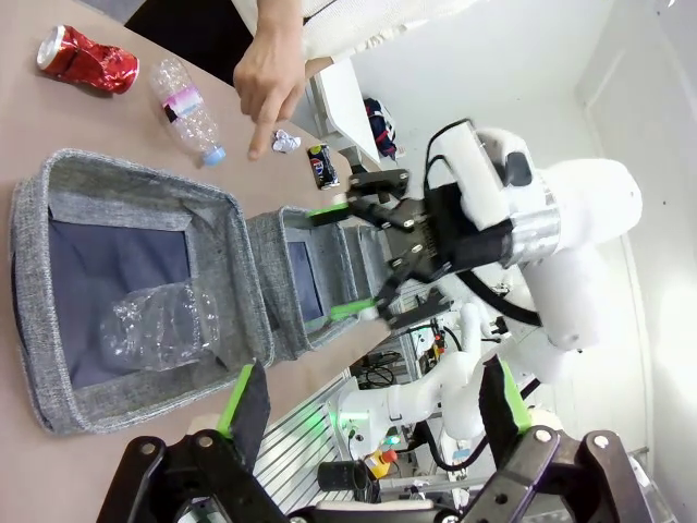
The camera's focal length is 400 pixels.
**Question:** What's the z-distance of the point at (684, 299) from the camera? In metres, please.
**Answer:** 2.163

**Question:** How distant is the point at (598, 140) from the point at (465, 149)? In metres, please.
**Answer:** 3.757

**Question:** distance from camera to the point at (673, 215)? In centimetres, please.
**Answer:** 208.7

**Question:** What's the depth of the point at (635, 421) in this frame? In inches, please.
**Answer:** 123.4

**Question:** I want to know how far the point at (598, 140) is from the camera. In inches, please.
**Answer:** 121.1

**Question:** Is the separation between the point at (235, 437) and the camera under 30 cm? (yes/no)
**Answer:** yes

